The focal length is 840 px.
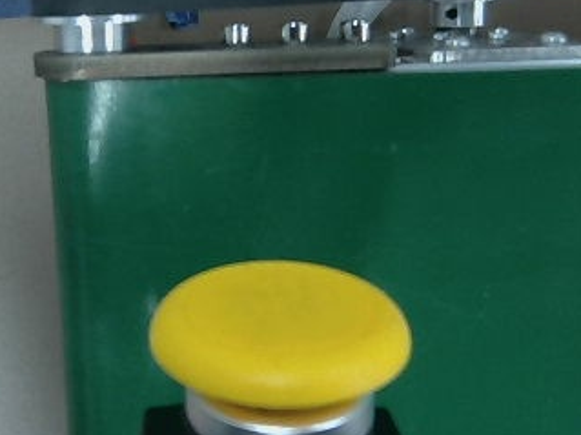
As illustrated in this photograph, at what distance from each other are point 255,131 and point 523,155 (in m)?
0.066

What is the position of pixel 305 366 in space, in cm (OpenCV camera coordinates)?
(0.2, 2.1, 12.1)

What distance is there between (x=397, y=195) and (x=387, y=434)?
0.071 metres

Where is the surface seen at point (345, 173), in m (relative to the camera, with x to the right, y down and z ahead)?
(0.013, -0.010, 0.201)

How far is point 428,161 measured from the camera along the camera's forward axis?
0.671ft

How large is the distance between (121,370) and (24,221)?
7.9cm

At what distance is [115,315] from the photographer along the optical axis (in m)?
0.199

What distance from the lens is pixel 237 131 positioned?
7.54 inches

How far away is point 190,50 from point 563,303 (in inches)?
4.52

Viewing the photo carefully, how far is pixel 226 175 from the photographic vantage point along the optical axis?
7.65 inches

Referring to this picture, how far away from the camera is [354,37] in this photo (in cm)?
19.8

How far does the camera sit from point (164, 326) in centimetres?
12.7

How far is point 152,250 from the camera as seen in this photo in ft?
0.644

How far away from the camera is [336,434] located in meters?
0.126

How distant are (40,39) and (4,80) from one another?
1.7cm

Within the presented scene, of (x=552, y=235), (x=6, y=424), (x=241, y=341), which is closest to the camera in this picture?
(x=241, y=341)

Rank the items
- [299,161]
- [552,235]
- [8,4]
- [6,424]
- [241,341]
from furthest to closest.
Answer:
1. [6,424]
2. [8,4]
3. [552,235]
4. [299,161]
5. [241,341]

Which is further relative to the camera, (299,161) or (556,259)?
(556,259)

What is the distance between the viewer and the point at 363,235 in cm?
20.6

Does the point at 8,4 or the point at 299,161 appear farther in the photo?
the point at 8,4

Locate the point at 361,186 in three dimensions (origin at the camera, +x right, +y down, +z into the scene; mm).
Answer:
(17, -7, 203)

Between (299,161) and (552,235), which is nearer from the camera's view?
(299,161)

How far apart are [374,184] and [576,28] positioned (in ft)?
0.394
